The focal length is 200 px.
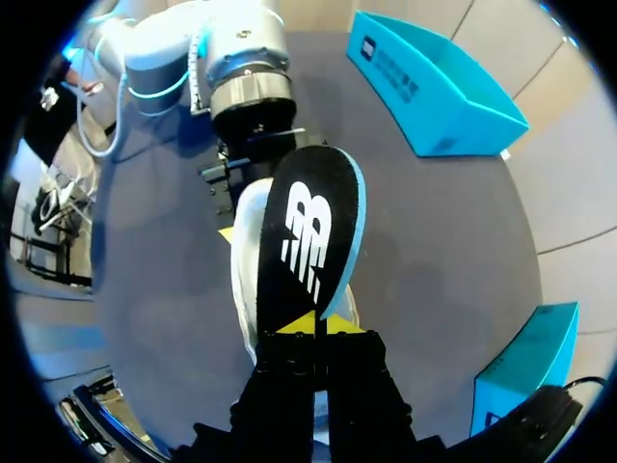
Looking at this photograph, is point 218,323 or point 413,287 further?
point 413,287

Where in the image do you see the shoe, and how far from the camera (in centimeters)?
[246,251], 14.7 centimeters

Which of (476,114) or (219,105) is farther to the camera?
(476,114)

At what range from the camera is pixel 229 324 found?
0.21 m

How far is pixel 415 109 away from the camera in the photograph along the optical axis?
9.86 inches

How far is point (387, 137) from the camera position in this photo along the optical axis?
0.30 m

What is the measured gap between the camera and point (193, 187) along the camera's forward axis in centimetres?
24.4

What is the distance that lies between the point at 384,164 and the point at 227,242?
0.25 metres

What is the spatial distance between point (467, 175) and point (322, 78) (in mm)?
346

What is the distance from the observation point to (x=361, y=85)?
12.96 inches

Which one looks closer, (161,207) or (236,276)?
(236,276)

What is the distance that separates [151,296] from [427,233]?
0.41 meters

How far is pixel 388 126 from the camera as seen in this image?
0.31 m

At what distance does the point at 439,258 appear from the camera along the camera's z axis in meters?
0.26

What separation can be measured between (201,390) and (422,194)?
43.2 centimetres

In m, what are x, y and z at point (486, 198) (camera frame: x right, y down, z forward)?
(0.327, -0.077, 0.302)

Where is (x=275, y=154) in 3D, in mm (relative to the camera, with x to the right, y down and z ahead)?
(-46, -81, 186)

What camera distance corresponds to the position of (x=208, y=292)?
216 millimetres
